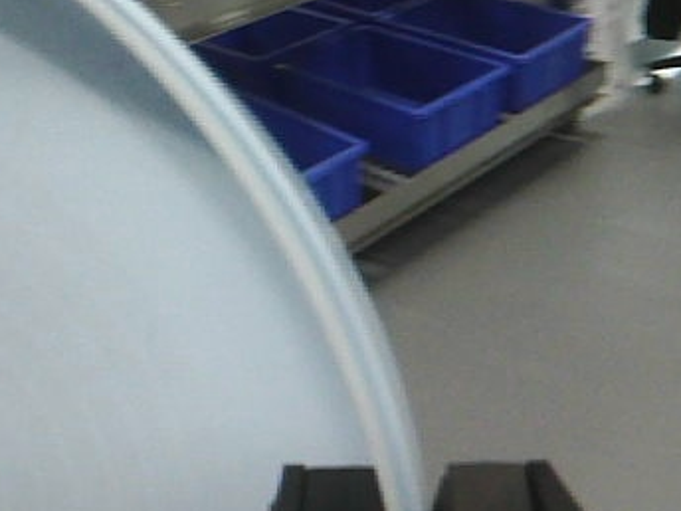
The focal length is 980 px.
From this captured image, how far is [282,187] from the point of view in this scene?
0.11m

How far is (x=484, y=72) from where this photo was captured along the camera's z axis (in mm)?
2286

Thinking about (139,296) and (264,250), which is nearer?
(264,250)

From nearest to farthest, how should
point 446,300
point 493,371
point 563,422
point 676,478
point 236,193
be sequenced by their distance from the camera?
point 236,193 → point 676,478 → point 563,422 → point 493,371 → point 446,300

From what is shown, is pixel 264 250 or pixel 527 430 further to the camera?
pixel 527 430

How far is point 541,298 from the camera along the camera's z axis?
83.15 inches

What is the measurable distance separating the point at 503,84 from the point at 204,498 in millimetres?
2171

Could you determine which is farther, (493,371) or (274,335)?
(493,371)

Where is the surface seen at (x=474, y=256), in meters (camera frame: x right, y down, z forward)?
(0.314, 0.002, 2.328)

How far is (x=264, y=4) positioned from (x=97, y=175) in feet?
5.28

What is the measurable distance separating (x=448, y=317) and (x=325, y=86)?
1.931ft

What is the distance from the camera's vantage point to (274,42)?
2570 millimetres

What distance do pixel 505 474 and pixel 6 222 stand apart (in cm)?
12.5

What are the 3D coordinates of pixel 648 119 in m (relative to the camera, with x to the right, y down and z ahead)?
(0.902, -0.399, 2.884)

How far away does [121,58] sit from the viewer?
14.9cm

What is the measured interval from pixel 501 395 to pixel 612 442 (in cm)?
24.1

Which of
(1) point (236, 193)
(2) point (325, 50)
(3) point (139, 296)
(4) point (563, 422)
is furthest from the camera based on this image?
(2) point (325, 50)

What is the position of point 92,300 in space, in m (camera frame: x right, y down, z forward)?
(-0.043, 0.008, 0.176)

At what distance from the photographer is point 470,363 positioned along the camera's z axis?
1.94 metres

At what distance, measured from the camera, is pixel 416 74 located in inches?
96.30

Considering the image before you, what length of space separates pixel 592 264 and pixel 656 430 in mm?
603

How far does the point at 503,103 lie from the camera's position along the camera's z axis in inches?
91.03

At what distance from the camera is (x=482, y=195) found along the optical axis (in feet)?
8.59
